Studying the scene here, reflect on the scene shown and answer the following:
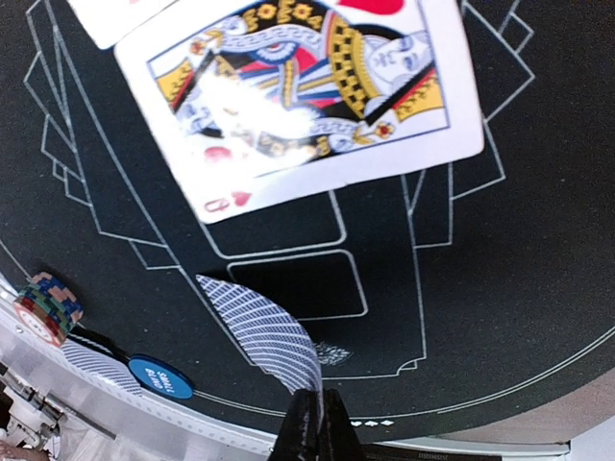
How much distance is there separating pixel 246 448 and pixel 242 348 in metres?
0.22

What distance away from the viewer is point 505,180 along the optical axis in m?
0.08

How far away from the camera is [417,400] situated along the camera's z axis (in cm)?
15.8

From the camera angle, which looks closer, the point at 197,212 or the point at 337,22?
the point at 337,22

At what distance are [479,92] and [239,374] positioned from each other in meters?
0.17

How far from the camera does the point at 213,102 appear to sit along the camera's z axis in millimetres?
77

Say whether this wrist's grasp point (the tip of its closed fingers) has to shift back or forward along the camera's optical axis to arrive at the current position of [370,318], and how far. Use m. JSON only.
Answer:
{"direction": "forward", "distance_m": 0.027}

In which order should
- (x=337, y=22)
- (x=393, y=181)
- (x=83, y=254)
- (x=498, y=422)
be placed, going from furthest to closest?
1. (x=498, y=422)
2. (x=83, y=254)
3. (x=393, y=181)
4. (x=337, y=22)

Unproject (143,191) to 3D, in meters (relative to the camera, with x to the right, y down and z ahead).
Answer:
(-0.057, -0.012, 0.100)

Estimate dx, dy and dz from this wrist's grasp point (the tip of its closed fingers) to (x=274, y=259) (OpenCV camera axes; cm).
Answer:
(-1.4, -4.4, 1.7)

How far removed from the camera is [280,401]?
7.16 inches

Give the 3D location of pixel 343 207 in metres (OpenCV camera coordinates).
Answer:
(0.009, -0.006, 0.092)

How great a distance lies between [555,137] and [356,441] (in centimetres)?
9.1

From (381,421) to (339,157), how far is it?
177mm

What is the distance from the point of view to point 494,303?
106 millimetres

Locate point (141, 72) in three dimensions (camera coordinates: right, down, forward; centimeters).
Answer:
(-4.6, -4.2, 7.4)

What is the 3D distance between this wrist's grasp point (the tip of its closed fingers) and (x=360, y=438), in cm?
15.8

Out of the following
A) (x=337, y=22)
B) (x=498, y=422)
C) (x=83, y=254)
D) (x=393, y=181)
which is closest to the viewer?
(x=337, y=22)

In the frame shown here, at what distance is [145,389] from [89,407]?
288 millimetres

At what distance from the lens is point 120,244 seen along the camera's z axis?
0.12m

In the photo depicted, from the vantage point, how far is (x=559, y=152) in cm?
7.0

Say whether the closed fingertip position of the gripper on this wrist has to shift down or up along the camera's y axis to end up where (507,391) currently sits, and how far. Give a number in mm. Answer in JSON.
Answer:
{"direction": "down", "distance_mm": 38}

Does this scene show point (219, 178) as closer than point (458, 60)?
No

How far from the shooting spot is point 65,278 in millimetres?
145

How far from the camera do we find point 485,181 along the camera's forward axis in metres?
0.08

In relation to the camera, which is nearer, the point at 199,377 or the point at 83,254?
the point at 83,254

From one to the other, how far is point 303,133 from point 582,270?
10.9cm
